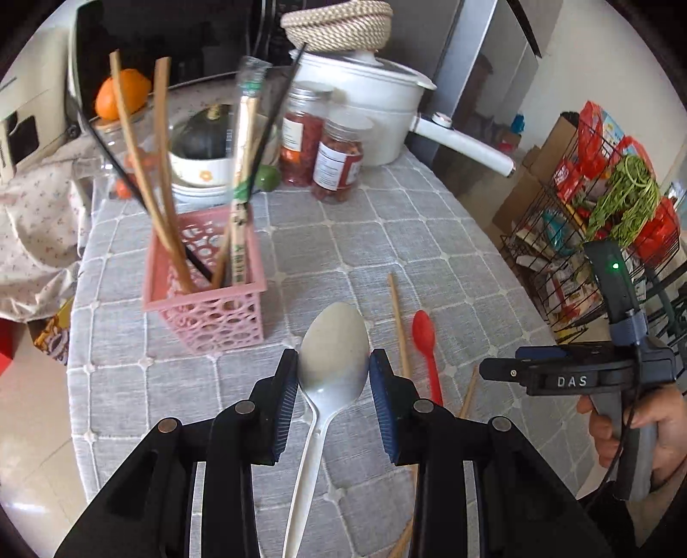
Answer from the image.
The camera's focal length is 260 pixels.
Looking at this photo, what's the depth of the grey grid tablecloth at pixel (x=387, y=232) in cm? Answer in a sentence. Answer: Looking through the camera, the grey grid tablecloth at pixel (x=387, y=232) is about 34.2 cm away.
From this vantage point, how far off is point (x=321, y=112) in cm? Tell me briefly. Answer: The distance between the lens and point (x=321, y=112) is 26.9 cm.
For point (x=238, y=212) and the white plastic spoon at pixel (x=333, y=365), which is farther from the camera? Answer in a sentence. Answer: Of the pair point (x=238, y=212) and the white plastic spoon at pixel (x=333, y=365), the one farther out is point (x=238, y=212).
Check whether the distance from the camera to point (x=469, y=121) is below 30 cm. Yes or no? Answer: No.
From where this photo was taken, how far away is point (x=293, y=167) in cm? Tell me briefly. Answer: Point (x=293, y=167) appears at a camera distance of 33.3 cm.
Could you estimate how far point (x=387, y=419) is from the camera in cm? Answer in a sentence. Answer: Seen from the camera, point (x=387, y=419) lies at a depth of 7.5 cm.
which is nearer, point (x=427, y=301) or point (x=244, y=317)
Answer in a sentence. Answer: Comparing how far point (x=427, y=301) and point (x=244, y=317) are from the camera, the nearer is point (x=244, y=317).
